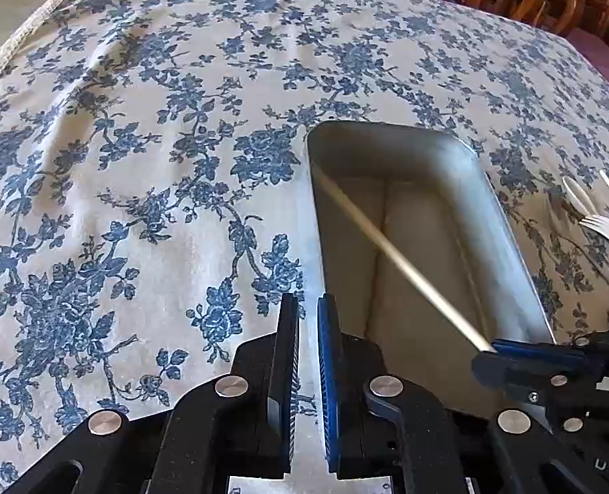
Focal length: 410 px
- range to the spot at pixel (44, 57): 0.350 m
- farther target (the floral tablecloth near (77, 218), the spot at pixel (195, 87)): the spot at pixel (195, 87)
- the spot at pixel (250, 169) observed depth: 0.297 m
